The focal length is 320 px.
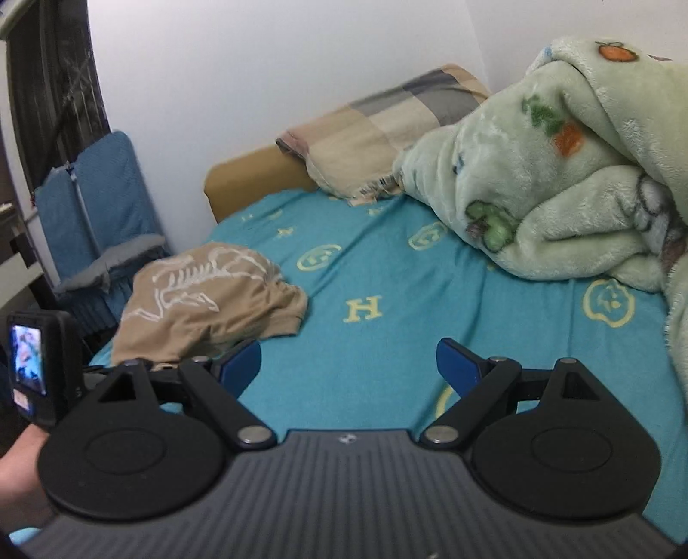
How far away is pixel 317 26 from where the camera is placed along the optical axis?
88.4cm

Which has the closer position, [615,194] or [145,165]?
[615,194]

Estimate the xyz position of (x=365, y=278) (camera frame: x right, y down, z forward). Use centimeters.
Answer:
(2.2, 2.0, 42.4)

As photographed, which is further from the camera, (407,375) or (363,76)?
(363,76)

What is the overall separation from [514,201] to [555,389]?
30.0cm

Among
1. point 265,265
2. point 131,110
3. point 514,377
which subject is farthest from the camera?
point 131,110

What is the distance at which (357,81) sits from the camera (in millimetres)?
973

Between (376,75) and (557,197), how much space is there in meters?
0.903

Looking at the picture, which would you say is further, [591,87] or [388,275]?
[388,275]

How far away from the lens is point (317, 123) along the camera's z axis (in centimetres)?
88.2

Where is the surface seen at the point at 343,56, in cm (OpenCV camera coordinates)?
(-1.7, -71.5, 93.4)

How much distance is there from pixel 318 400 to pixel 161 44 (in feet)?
4.440

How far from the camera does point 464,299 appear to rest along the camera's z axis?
33.9 centimetres

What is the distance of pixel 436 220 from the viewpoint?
0.557 metres

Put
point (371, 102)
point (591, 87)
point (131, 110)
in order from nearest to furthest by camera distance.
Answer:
point (591, 87) → point (371, 102) → point (131, 110)

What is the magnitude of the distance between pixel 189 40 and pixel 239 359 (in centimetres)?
129.2

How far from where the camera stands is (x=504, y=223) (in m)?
0.333

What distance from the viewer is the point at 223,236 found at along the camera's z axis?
2.550ft

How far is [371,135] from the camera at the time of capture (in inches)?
31.66

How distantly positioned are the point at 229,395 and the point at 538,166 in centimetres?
33.8

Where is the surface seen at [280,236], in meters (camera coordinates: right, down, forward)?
(-0.143, -0.058, 0.658)

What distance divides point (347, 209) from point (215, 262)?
1.227ft

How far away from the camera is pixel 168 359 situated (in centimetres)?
30.6
